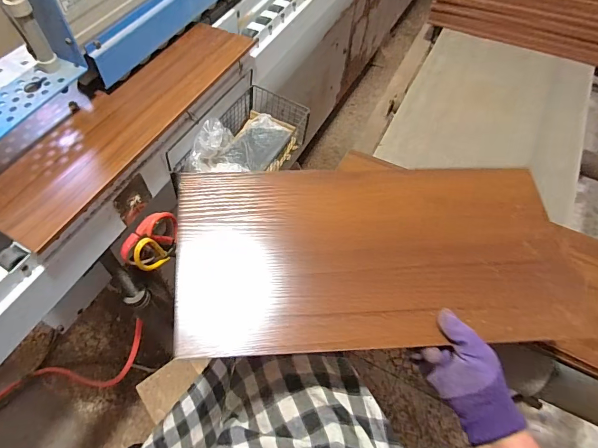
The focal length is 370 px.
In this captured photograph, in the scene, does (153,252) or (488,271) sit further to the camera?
(153,252)

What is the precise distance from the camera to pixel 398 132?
0.883 metres

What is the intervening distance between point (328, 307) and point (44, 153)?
45.0cm

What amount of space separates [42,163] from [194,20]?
1.258 ft

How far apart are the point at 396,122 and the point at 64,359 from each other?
50.50 inches

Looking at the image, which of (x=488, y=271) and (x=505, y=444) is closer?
(x=505, y=444)

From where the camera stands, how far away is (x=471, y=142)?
2.938 ft

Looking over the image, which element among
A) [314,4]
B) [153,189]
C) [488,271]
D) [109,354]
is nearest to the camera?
[488,271]

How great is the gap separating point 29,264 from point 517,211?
63.3cm

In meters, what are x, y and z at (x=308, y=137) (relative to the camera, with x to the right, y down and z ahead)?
(0.037, -0.383, 1.663)

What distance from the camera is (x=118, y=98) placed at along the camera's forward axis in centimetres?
56.9

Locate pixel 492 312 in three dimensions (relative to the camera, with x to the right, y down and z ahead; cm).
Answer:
(23.2, 10.7, 47.9)

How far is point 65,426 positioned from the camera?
1110mm

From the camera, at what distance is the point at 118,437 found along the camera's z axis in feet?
3.663

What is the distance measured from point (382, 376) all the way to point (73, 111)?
3.809ft

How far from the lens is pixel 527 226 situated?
0.536m

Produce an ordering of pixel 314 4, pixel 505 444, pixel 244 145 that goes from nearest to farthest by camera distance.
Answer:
pixel 505 444 → pixel 244 145 → pixel 314 4

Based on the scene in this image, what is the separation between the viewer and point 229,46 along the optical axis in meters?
0.652

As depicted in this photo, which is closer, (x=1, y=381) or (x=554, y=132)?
(x=554, y=132)

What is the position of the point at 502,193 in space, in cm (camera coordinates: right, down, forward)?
(27.6, -4.2, 54.4)

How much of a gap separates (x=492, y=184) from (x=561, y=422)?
1128mm

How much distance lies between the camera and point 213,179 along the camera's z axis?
1.621 ft

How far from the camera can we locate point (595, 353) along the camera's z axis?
600 millimetres
